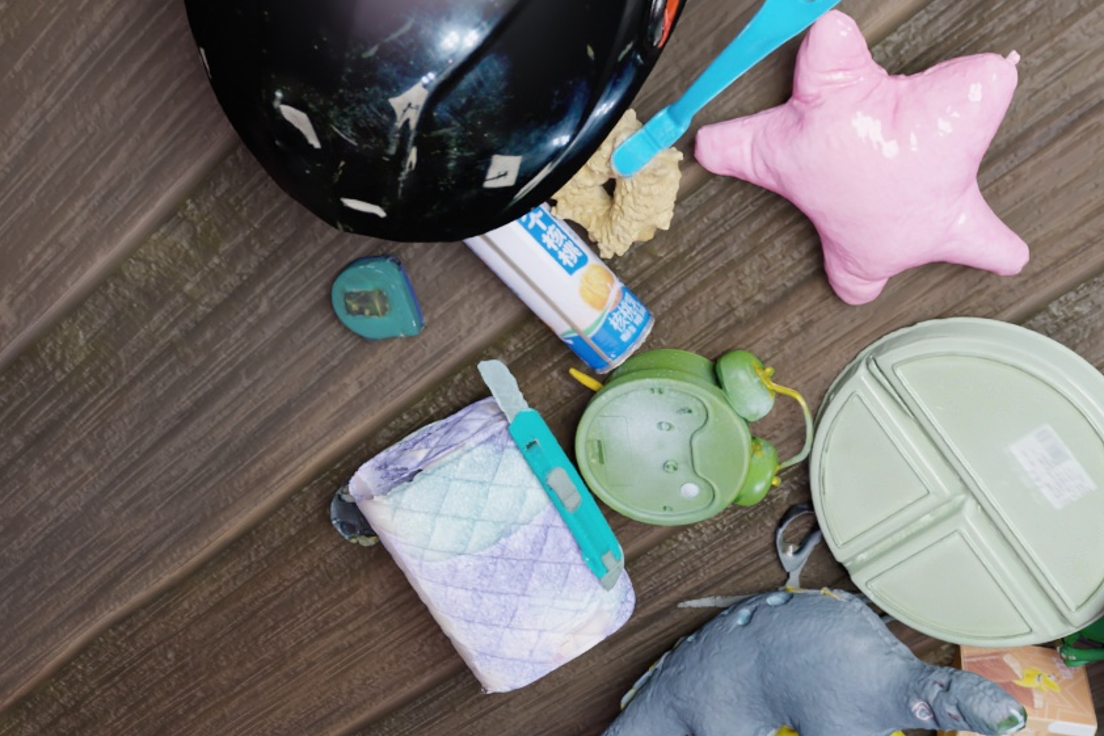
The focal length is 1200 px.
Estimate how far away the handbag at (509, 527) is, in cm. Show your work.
Opposite edges: (413, 431), (574, 658)
True size ≈ 19.6 cm
Size in the image = √((574 − 413)² + (658 − 431)²) = 278 px
Depth = focal length × true size / size in the image = 1200 × 19.6 / 278 = 84.6 cm
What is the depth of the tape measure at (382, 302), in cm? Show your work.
Opposite edges: (330, 298), (417, 298)
True size ≈ 5.7 cm
Size in the image = 417 − 330 = 87 px
Depth = focal length × true size / size in the image = 1200 × 5.7 / 87 = 78.6 cm
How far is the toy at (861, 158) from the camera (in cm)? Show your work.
Opposite edges: (695, 135), (996, 135)
True size ≈ 17.0 cm
Size in the image = 996 − 695 = 301 px
Depth = focal length × true size / size in the image = 1200 × 17.0 / 301 = 67.8 cm
